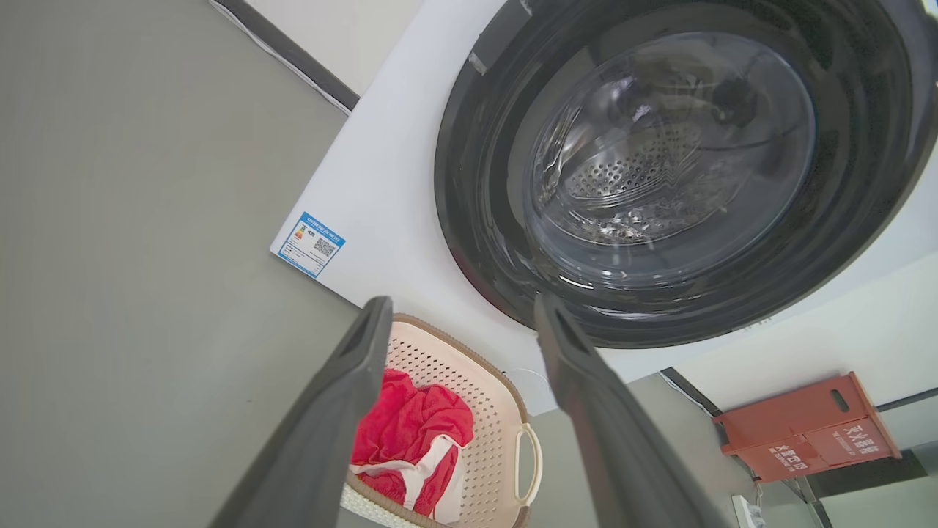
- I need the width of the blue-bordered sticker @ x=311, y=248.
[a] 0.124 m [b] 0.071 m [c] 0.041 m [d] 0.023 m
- b
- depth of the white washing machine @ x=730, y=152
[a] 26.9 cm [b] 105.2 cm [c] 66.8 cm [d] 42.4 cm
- d
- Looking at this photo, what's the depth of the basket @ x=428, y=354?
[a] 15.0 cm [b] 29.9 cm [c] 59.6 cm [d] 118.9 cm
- c
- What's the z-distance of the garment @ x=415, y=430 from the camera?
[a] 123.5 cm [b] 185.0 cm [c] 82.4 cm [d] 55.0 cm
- d
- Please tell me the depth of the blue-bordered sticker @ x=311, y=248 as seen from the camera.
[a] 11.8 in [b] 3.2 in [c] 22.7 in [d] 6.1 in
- c
